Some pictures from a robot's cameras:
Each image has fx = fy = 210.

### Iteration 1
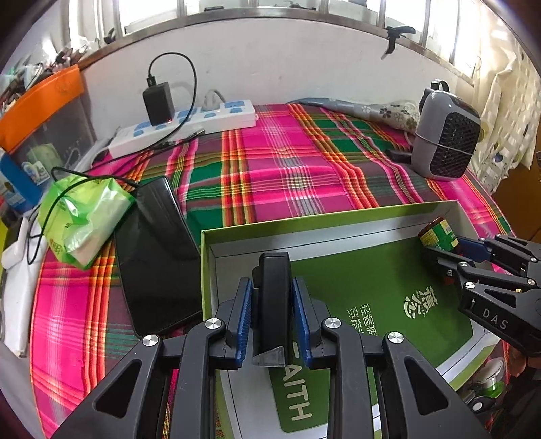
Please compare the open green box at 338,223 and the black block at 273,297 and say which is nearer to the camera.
the black block

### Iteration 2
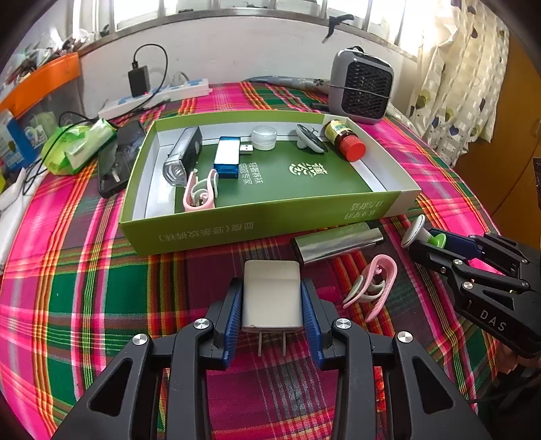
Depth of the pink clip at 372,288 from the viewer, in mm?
around 121 mm
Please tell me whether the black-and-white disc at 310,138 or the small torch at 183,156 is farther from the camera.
the black-and-white disc
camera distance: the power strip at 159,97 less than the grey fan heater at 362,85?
no
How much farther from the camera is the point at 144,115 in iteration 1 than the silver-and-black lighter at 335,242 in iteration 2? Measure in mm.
203 mm
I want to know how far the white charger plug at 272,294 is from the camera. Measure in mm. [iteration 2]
around 109 mm
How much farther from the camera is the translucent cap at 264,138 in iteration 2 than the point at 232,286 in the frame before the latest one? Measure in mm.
63 mm
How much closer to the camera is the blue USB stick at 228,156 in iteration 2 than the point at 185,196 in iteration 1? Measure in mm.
26 mm
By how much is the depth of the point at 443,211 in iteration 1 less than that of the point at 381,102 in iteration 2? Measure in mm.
112 mm
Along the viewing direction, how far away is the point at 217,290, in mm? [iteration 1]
around 134 mm
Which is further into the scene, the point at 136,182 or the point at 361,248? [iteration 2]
the point at 361,248
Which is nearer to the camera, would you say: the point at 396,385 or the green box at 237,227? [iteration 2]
the point at 396,385
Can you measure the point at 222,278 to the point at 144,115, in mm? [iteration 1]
around 428 mm
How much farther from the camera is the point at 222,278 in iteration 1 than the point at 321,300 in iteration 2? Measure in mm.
42 mm
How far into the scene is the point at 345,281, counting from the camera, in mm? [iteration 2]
around 135 mm
